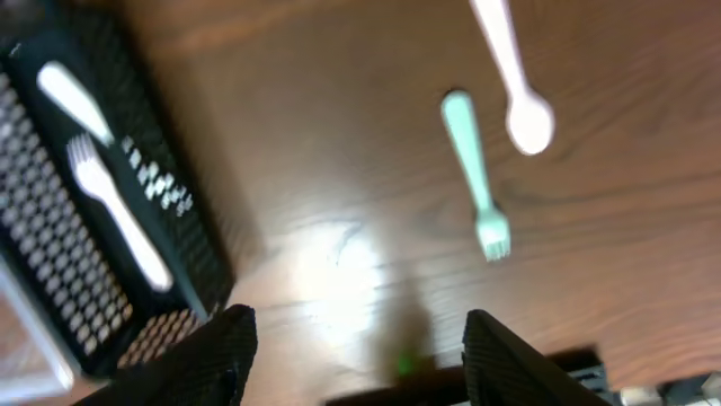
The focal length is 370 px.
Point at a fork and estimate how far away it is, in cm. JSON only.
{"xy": [456, 106], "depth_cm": 29.7}
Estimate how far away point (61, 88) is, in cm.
30.2
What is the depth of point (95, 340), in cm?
31.3
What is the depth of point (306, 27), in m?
0.290
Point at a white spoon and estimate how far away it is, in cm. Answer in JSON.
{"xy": [530, 116], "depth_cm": 30.0}
